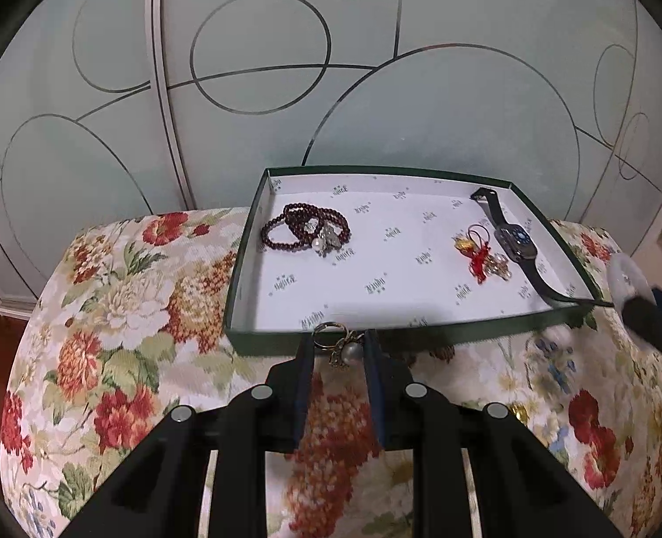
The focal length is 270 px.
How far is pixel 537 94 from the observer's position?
0.705 ft

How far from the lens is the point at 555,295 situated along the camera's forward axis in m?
0.193

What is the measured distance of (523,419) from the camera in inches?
5.02

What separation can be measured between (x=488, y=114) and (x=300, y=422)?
0.358 meters

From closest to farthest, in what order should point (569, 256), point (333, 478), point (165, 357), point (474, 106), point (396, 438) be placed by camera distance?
point (396, 438) < point (333, 478) < point (165, 357) < point (569, 256) < point (474, 106)

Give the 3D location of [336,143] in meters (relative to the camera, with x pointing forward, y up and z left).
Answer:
(0.283, 0.143, -0.005)

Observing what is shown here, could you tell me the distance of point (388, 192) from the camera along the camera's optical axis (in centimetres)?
30.7

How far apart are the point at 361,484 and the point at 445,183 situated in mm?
316

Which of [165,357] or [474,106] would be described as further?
[474,106]

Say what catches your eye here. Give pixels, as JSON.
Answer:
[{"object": "pearl ring", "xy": [341, 347]}]

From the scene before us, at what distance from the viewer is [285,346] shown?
0.153m

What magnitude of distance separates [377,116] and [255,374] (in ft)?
0.903

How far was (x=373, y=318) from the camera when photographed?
7.44 inches

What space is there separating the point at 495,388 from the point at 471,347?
1.45 inches

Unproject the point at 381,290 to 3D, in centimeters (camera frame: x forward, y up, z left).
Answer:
(20.7, -1.7, -3.9)

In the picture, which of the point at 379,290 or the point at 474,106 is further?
the point at 474,106

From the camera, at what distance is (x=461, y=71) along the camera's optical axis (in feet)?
0.702

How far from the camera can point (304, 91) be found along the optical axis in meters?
0.236
